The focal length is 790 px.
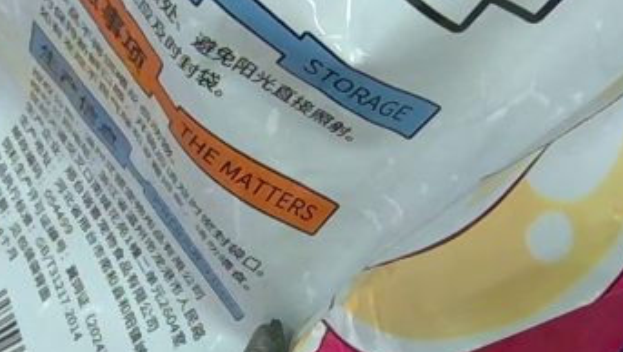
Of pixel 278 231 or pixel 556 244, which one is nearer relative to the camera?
pixel 556 244

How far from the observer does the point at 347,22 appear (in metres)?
0.11

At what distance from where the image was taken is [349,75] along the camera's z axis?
11.5 centimetres

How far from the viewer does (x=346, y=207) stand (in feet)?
0.41

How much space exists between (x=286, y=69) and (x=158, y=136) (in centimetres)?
3.3

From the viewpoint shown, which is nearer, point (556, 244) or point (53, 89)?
point (556, 244)

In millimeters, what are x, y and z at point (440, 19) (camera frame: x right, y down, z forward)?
(17, -21, 108)

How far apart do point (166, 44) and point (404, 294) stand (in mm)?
59

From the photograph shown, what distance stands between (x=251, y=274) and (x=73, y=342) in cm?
5.1

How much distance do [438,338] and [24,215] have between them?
4.40 inches

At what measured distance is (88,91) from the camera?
155 millimetres

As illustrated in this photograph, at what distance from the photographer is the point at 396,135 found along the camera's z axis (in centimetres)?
11.7

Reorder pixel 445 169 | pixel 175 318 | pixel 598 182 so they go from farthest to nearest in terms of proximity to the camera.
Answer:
pixel 175 318
pixel 445 169
pixel 598 182

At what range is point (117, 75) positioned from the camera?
0.475 feet

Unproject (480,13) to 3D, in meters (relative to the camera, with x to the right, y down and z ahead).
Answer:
(0.022, -0.021, 0.106)

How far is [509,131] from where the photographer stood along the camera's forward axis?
4.22 inches

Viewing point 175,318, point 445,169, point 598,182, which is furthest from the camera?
point 175,318

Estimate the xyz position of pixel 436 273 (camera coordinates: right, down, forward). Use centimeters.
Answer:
(1.6, 1.3, 10.1)

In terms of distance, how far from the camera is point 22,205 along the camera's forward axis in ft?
0.58

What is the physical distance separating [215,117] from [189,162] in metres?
0.01

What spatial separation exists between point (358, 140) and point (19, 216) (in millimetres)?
95

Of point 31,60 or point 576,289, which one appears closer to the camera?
point 576,289

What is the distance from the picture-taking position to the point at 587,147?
0.310ft
